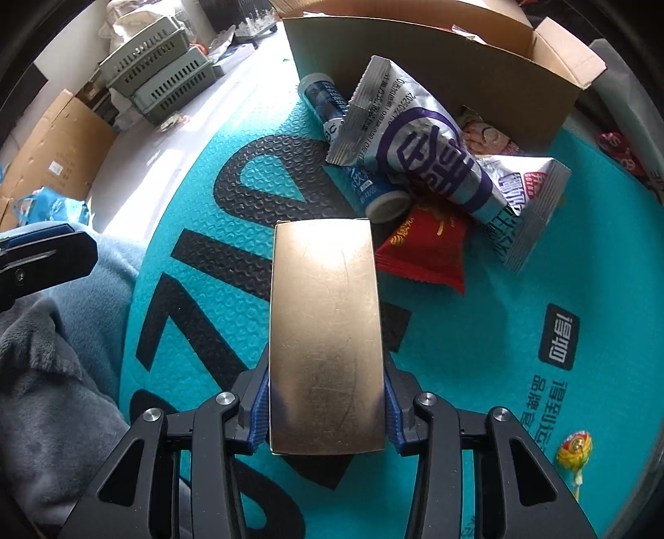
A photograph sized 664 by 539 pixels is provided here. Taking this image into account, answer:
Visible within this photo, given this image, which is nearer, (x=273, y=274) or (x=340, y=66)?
(x=273, y=274)

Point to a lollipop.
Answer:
(575, 454)

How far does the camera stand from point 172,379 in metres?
0.141

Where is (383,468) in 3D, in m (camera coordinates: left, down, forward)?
(-0.029, 0.098, 0.106)

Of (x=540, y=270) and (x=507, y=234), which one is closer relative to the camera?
(x=507, y=234)

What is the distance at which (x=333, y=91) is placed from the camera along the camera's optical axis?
154 millimetres

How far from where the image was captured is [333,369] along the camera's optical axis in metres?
0.088

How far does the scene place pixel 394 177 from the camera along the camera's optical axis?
12.6 centimetres

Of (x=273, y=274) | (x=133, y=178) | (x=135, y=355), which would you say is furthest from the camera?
(x=133, y=178)

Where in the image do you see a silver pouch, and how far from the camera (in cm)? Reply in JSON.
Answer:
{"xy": [428, 158], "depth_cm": 9.7}

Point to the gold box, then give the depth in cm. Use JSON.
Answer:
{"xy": [326, 328], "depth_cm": 9.4}

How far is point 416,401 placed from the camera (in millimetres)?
73

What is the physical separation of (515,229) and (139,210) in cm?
111.1

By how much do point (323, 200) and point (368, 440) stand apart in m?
0.138

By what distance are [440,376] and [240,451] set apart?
0.103 meters

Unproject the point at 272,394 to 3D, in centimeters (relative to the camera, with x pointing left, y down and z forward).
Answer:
(2.0, 4.1, 8.6)

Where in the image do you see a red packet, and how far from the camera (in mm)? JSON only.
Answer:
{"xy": [428, 251], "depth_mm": 116}

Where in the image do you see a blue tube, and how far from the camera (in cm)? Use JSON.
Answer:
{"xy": [357, 166], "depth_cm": 13.1}

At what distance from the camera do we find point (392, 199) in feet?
0.411

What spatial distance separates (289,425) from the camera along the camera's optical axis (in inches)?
3.22

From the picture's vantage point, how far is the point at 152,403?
14.0 cm

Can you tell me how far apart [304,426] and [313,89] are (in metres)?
0.217
